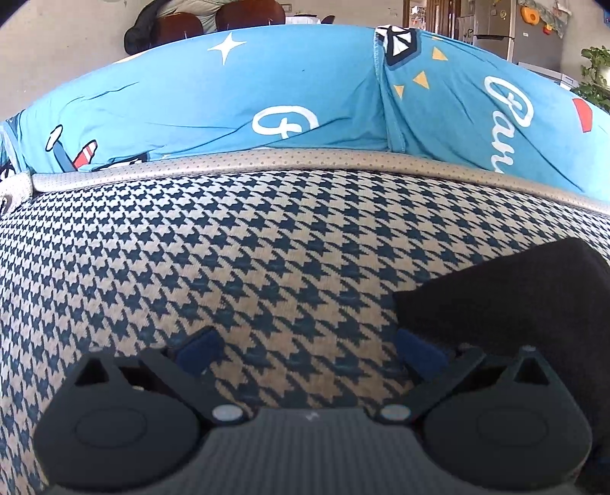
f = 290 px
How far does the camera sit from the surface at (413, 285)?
7.0 inches
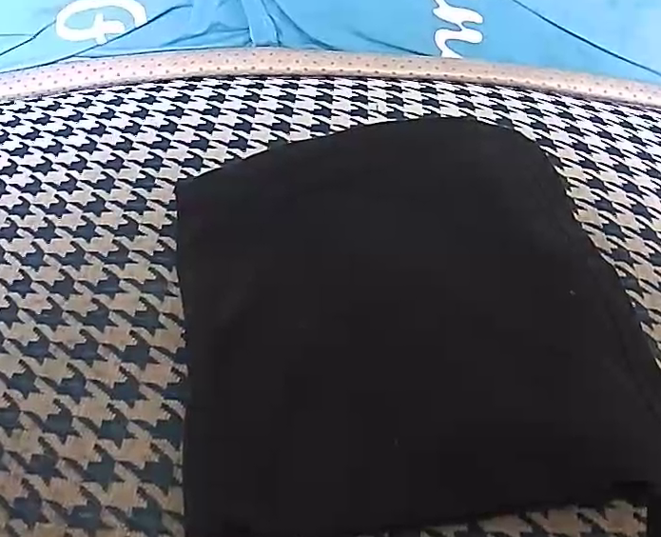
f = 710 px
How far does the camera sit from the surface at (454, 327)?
11.4 inches
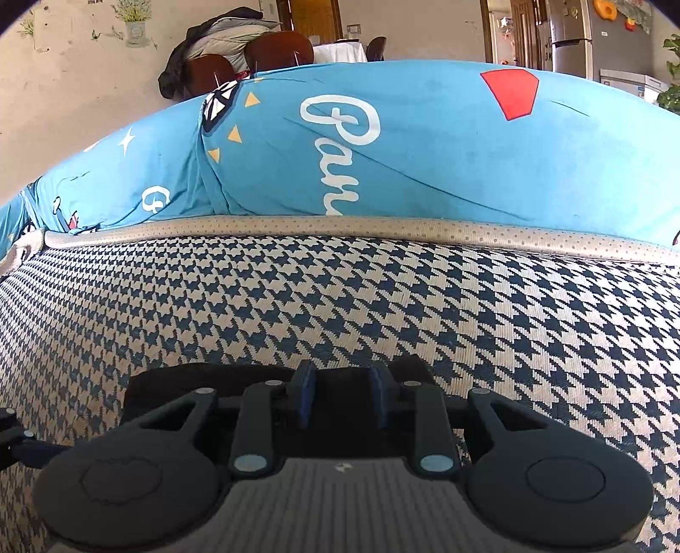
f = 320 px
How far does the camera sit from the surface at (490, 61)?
106.1 inches
